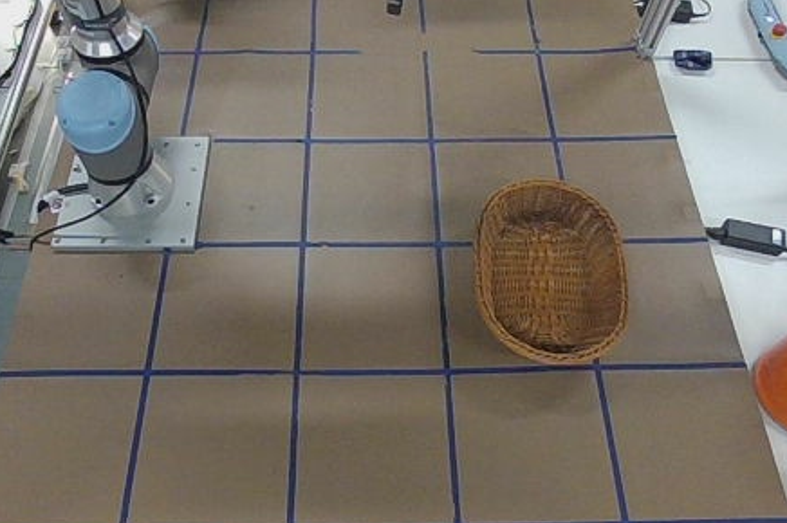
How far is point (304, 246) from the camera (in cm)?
118.2
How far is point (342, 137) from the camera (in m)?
1.30
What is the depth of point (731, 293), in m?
1.22
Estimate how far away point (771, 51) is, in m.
1.49
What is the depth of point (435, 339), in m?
1.09
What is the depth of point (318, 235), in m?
1.19
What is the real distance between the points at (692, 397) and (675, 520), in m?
0.19
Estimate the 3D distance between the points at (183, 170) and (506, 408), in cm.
72.5
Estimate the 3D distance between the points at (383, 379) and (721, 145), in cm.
90.0
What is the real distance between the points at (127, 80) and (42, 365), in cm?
48.0
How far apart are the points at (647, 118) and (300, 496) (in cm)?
97.9
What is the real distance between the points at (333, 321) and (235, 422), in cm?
22.5
